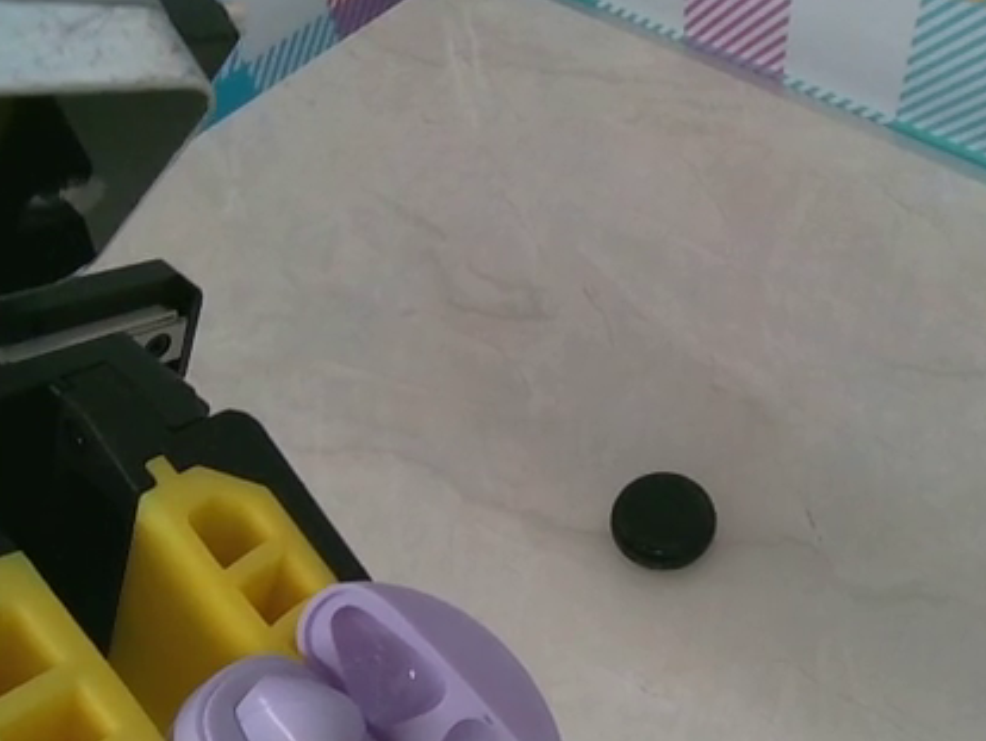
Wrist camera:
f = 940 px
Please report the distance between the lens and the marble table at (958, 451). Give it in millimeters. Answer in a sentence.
The marble table at (958, 451) is at a depth of 460 millimeters.
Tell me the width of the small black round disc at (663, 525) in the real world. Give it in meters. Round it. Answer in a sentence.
The true width of the small black round disc at (663, 525) is 0.05 meters.
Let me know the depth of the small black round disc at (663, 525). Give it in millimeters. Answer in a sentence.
From the lens, the small black round disc at (663, 525) is about 435 millimeters away.
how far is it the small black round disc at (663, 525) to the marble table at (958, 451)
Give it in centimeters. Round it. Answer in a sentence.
distance from the small black round disc at (663, 525) to the marble table at (958, 451) is roughly 15 centimeters
